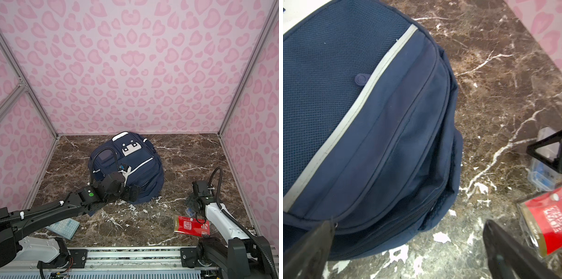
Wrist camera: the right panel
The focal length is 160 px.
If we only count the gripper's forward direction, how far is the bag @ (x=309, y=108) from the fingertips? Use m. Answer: 0.087 m more.
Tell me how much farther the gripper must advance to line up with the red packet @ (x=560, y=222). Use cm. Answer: 11.8 cm or so.
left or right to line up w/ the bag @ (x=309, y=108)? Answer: Left, as far as I can tell.
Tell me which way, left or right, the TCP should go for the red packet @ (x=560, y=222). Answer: Confirmed: right.
